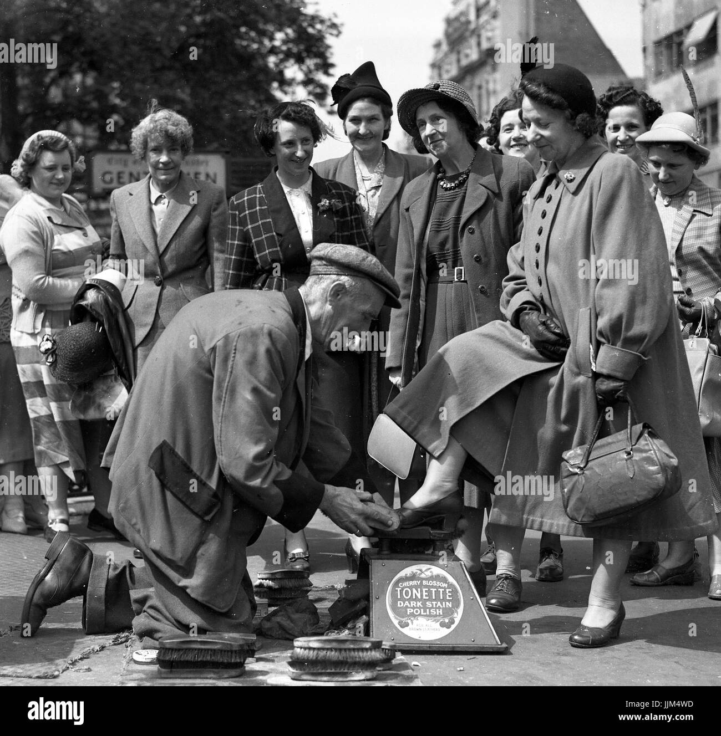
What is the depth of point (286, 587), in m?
4.977
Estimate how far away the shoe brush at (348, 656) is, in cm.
377.9
